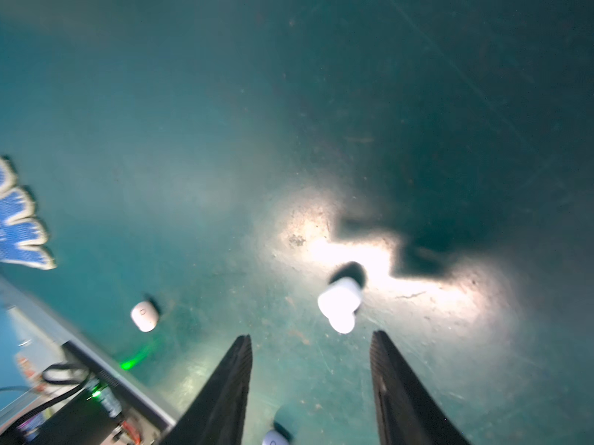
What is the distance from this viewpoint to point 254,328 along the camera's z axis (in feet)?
0.57

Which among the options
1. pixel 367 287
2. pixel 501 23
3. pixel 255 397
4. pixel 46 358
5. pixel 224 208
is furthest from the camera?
pixel 46 358

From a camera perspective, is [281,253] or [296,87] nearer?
[296,87]

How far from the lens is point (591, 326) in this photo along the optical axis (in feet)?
0.29

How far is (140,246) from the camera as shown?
20.3 centimetres

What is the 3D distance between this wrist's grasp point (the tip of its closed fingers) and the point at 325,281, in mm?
41

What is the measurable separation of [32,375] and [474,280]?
0.64 m

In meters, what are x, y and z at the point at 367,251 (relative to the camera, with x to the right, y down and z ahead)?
(0.033, 0.012, 0.116)

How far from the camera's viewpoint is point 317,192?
0.12m

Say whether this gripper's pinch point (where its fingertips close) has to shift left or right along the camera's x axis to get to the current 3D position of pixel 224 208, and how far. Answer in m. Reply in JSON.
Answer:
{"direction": "left", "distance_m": 0.044}

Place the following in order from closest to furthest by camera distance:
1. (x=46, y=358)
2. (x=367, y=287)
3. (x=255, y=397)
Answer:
(x=367, y=287)
(x=255, y=397)
(x=46, y=358)

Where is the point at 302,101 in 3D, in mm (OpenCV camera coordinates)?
(3, -49, 104)

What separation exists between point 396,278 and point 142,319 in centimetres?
20.8

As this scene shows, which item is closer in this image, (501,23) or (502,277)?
(501,23)

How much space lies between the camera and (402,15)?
3.10 inches

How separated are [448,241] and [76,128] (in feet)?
0.83

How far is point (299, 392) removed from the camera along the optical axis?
0.18 meters

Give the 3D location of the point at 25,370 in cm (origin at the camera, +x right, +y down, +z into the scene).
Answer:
(-45.0, 22.8, 44.4)

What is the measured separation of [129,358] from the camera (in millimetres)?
294

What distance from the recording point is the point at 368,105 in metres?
0.09

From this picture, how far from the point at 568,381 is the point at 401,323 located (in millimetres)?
61

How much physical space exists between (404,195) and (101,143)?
0.20 metres

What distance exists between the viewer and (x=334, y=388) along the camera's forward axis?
15.9 cm

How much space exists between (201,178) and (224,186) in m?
0.02

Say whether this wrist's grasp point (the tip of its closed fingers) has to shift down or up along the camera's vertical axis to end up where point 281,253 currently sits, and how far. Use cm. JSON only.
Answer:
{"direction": "up", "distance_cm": 2.8}

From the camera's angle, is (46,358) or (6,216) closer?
(6,216)

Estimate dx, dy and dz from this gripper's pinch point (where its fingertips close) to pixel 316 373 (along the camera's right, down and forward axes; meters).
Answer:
(0.011, 0.044, 0.064)
